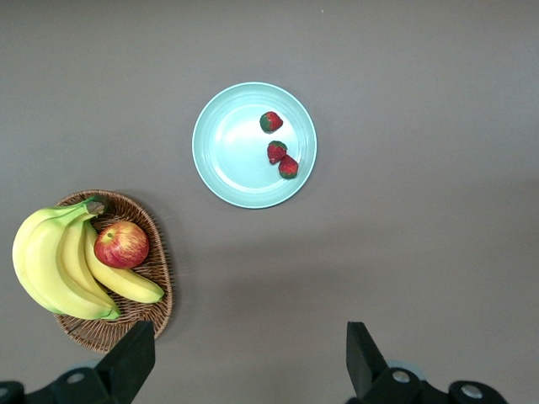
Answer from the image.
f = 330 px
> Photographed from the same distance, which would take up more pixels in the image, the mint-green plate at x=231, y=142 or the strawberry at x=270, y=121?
The mint-green plate
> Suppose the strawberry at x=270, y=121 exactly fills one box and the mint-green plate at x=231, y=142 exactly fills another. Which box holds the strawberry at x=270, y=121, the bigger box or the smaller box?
The smaller box
